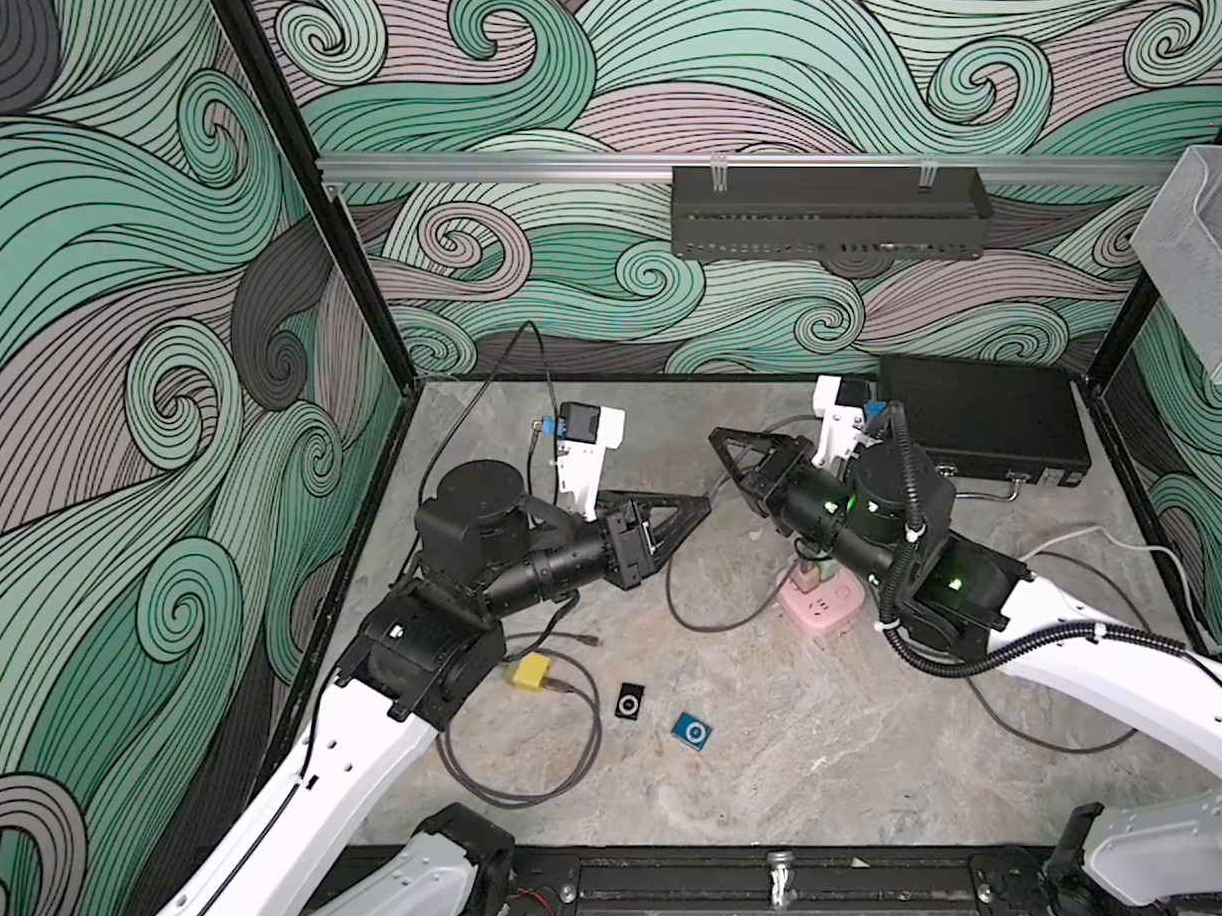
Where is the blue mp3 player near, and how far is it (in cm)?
(691, 730), 85.2 cm
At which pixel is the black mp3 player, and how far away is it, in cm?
(629, 703), 87.3 cm
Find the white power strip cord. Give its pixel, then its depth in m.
(1198, 624), 0.982 m
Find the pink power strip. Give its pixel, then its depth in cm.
(823, 611), 93.1 cm
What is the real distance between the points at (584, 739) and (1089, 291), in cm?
100.6
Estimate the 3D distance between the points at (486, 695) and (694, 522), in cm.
46.1
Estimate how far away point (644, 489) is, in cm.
109.7
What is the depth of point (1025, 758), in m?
0.84
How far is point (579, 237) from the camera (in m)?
1.08
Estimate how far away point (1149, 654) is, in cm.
46.7
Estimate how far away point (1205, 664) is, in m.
0.46
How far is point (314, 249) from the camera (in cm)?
100.9
